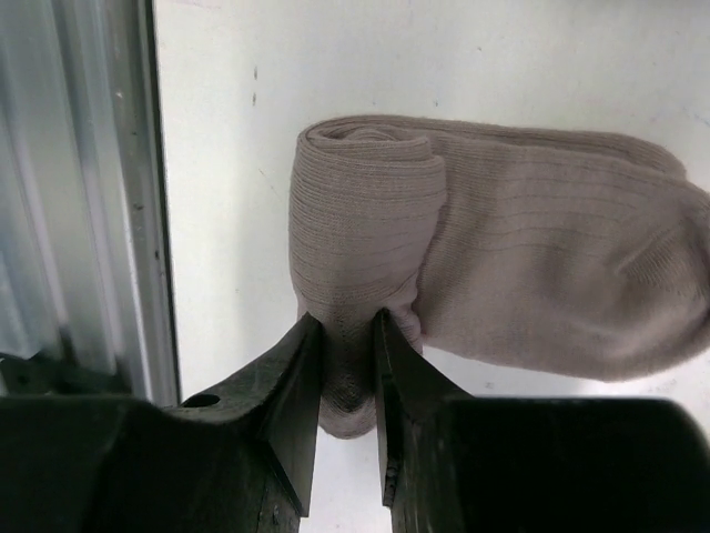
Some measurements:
How far away from the viewer does the surface at 437,301 sit?
[A] 242 mm
[B] 401 mm
[C] 664 mm
[D] 146 mm
D

What is the distance between the camera and the surface at 649,371?
[A] 137 mm
[B] 219 mm
A

In this picture, how far from the camera is the surface at 628,76?
[A] 115 mm
[B] 76 mm
A

Order the surface at 224,355 and the surface at 599,195 by distance to the camera: which is closest?
[A] the surface at 224,355
[B] the surface at 599,195
B

Could you work out the distance between the surface at 255,301 and the surface at 224,355?
[A] 38 mm
[B] 67 mm
A

Check whether the distance from the camera to the surface at 296,307 is below 100 mm.
[A] Yes
[B] No
B

